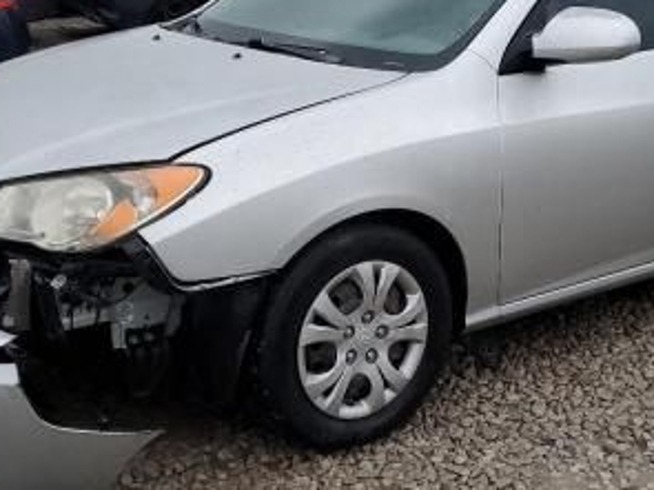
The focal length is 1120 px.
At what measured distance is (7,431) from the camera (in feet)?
8.70

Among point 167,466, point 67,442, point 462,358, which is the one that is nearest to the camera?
point 67,442

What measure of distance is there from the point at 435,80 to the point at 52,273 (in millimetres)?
1189

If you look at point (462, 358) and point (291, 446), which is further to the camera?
point (462, 358)

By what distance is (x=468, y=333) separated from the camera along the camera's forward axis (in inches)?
148

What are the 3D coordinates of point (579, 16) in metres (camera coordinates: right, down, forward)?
(0.74, -0.67, 3.23)

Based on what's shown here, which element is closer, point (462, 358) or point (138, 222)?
point (138, 222)

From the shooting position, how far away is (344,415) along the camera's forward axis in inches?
126

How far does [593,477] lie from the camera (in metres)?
3.16

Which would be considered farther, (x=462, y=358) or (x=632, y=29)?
(x=462, y=358)

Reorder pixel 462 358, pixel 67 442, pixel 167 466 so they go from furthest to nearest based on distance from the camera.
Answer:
pixel 462 358
pixel 167 466
pixel 67 442

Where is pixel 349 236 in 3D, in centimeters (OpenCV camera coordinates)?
(6, -2, 300)

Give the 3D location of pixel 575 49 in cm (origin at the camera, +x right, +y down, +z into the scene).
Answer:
(72, -57, 319)

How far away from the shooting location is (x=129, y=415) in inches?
115

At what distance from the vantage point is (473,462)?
324cm

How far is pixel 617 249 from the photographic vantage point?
12.0 feet

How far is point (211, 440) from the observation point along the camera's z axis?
131 inches

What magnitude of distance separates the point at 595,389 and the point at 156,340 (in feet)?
5.18

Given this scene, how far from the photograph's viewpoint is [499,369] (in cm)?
381

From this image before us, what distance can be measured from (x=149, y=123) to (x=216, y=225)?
0.40 m

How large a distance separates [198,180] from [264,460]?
888 millimetres

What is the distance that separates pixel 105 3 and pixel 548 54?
7.37m

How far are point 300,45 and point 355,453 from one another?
1.29 meters
